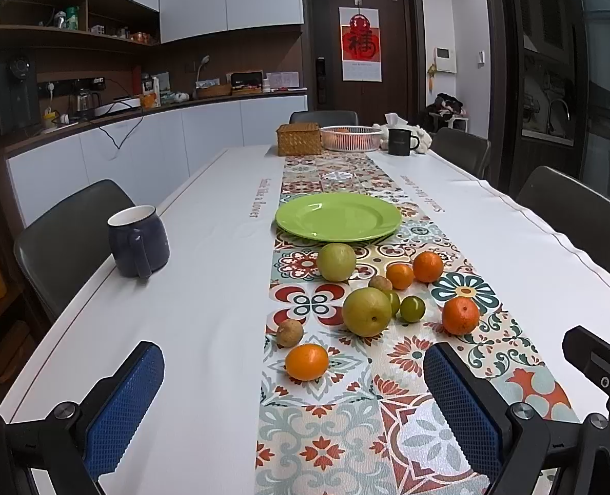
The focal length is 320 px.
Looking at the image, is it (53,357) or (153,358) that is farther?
(53,357)

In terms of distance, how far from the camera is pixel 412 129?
47.12 inches

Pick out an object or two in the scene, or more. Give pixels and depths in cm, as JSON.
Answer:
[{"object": "table", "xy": [205, 307], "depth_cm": 35.7}, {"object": "small brown fruit", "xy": [290, 334], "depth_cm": 28.8}, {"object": "big pear", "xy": [368, 311], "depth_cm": 28.6}]

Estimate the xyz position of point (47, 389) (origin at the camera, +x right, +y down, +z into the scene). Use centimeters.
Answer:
(-26.9, 14.8, 22.3)

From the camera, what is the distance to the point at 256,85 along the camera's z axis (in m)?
2.07

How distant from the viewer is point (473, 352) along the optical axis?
27.2cm

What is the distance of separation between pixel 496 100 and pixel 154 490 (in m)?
2.35

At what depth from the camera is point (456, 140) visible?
3.395 ft

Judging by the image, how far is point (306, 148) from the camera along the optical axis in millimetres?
1101

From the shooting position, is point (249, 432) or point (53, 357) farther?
point (53, 357)

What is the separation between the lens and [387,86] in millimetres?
2354

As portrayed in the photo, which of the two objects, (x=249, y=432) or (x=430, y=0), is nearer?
(x=249, y=432)

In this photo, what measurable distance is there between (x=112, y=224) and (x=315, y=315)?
319 millimetres

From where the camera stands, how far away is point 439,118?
2.09 meters

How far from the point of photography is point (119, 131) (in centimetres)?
119.6

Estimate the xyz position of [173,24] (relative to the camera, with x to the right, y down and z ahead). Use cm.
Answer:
(-89.3, -156.3, 165.3)

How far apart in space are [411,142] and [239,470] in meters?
1.17

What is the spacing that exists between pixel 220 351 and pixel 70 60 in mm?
1903
